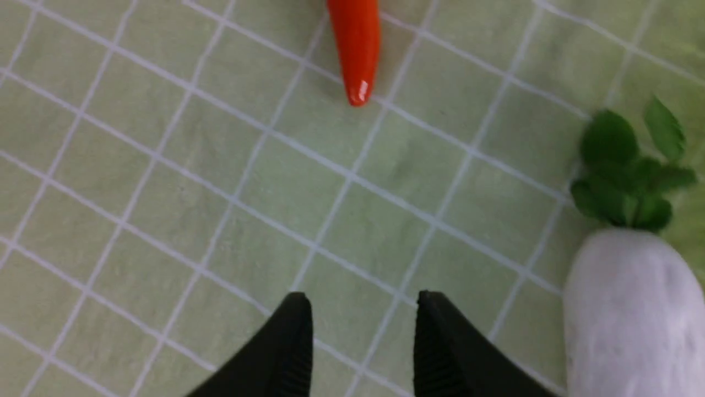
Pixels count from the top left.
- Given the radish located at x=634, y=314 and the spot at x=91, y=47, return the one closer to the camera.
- The closer one is the radish located at x=634, y=314.
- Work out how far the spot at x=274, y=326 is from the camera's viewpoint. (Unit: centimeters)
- Somewhere near 9.6 cm.
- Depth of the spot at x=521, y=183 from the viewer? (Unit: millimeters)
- I'd say 244 mm.
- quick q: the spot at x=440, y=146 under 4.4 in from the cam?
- no
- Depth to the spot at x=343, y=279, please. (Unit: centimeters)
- I'd estimate 24.8 cm.
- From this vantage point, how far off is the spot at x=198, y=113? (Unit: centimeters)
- That's 25.9 cm.
